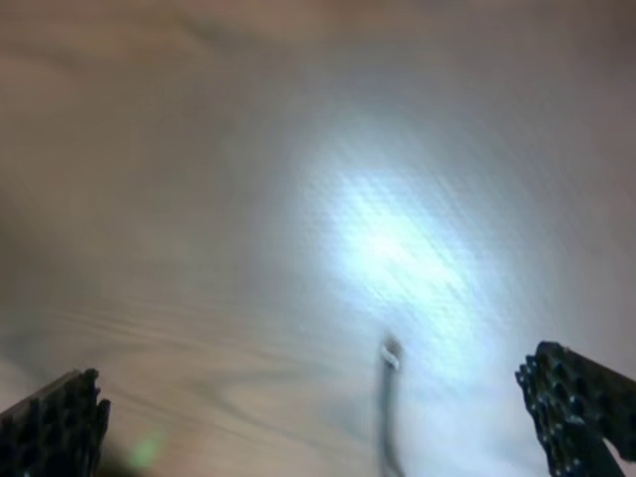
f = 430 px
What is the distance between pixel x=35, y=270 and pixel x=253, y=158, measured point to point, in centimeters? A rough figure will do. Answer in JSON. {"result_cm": 21}
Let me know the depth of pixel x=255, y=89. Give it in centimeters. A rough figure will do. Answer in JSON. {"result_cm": 18}
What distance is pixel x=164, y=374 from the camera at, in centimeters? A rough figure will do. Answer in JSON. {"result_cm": 31}
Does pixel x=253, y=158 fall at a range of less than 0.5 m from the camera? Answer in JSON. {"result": true}
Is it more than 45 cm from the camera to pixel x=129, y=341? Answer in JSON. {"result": false}
